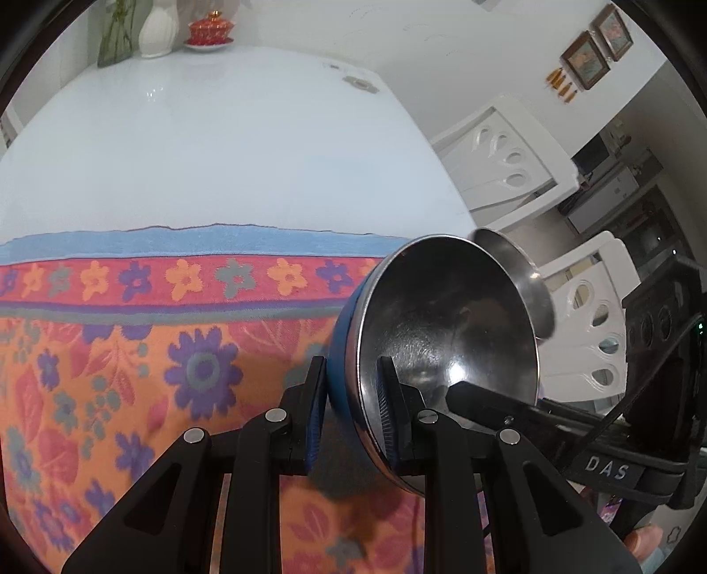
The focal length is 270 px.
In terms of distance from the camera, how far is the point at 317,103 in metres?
0.348

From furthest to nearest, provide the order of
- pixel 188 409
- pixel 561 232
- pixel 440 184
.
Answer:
pixel 561 232, pixel 440 184, pixel 188 409

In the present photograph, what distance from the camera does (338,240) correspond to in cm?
23.0

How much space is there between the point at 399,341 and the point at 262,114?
12.76 inches

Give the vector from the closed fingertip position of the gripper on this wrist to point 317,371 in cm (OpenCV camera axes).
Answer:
(-1.3, -0.5, -2.8)

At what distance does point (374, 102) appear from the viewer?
434 mm

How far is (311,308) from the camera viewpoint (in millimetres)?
190

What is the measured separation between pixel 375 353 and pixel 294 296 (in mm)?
77

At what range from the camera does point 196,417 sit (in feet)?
0.421

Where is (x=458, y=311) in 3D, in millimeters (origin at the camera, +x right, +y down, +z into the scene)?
(64, 10, 154)

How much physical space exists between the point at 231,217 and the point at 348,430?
0.601 feet

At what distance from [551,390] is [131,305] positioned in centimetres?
65.4

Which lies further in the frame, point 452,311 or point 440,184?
point 440,184

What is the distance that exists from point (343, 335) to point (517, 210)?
0.562m

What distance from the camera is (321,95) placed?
0.366 m

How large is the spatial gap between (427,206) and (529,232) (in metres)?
3.070

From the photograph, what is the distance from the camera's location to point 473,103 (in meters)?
0.675

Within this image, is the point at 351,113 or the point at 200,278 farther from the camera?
the point at 351,113

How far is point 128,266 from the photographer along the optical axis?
5.66 inches

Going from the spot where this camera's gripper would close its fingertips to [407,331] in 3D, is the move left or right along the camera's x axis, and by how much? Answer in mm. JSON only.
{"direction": "right", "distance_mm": 33}

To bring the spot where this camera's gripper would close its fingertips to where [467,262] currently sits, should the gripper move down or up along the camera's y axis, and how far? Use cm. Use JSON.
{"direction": "up", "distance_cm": 5.2}

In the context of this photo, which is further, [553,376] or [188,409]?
[553,376]

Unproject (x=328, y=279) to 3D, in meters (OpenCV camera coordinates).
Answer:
(-0.016, -0.012, 0.206)

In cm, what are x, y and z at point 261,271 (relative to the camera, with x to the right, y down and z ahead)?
(-6.4, -1.7, 18.7)

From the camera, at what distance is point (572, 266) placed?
420 millimetres

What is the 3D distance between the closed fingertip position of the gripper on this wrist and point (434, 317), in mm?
60

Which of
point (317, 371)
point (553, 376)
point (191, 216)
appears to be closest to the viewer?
point (317, 371)
